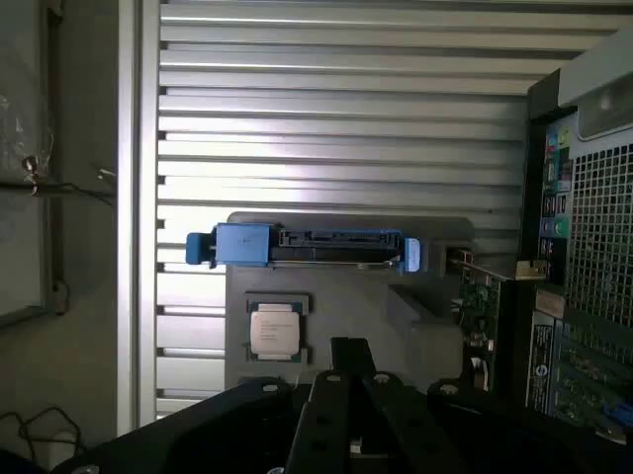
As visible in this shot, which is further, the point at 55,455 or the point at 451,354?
the point at 55,455

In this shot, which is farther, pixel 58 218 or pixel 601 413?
pixel 58 218

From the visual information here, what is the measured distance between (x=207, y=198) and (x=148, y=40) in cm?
15.1

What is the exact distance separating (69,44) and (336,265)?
132.7 cm

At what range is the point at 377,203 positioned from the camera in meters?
0.351

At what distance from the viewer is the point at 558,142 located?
0.304m

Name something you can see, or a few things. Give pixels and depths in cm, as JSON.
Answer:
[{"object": "cpu", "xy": [275, 328], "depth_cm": 33.5}]

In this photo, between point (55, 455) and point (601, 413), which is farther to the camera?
point (55, 455)

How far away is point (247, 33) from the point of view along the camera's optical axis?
1.130ft

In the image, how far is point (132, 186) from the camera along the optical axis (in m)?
0.352

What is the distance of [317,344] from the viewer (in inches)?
13.71

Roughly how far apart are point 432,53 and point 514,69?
74mm

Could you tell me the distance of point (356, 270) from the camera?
345 millimetres

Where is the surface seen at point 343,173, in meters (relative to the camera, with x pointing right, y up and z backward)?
(0.025, 0.061, -0.350)

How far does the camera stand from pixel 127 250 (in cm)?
35.4

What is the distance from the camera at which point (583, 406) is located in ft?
0.936

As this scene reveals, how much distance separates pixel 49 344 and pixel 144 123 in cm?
117.1

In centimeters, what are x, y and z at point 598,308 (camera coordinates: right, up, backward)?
(18.7, -4.4, -25.4)
